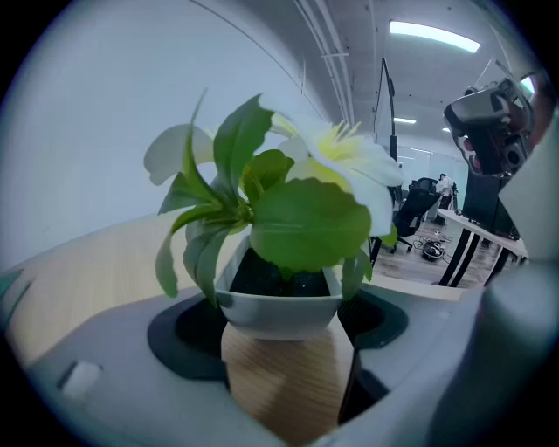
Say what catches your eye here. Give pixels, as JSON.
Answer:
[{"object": "small white pot", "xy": [278, 306]}]

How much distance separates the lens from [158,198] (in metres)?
0.407

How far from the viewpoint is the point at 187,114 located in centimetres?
44.8
